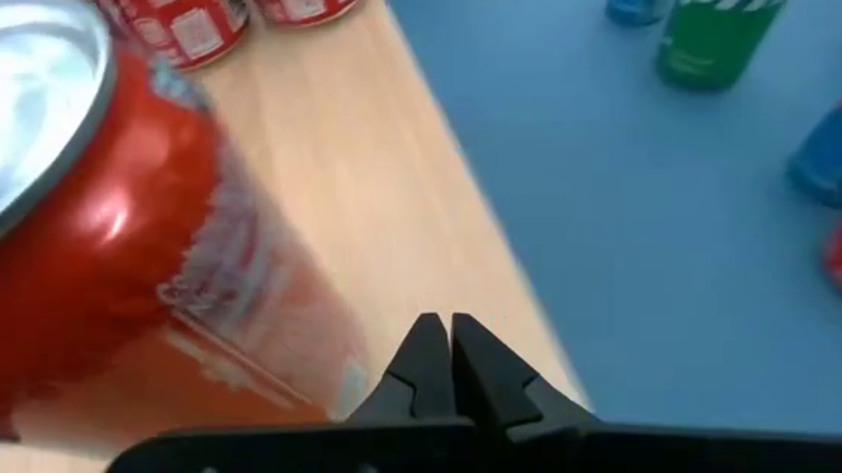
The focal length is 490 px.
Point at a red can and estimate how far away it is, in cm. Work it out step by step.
Position in the image: (184, 15)
Edge pixels: (116, 24), (249, 24)
Size in the image = 249 - 116 = 133 px
Actual size ≈ 6.1 cm
Depth = focal length * actual size / size in the image = 490 * 6.1 / 133 = 22.5 cm
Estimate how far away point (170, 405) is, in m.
0.08
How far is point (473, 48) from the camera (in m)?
0.44
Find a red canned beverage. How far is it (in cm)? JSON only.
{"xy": [298, 2], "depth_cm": 23.6}
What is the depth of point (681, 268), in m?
0.31
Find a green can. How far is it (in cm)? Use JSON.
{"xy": [726, 8], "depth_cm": 31.4}
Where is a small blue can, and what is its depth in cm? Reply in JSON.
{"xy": [640, 6], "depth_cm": 40.9}
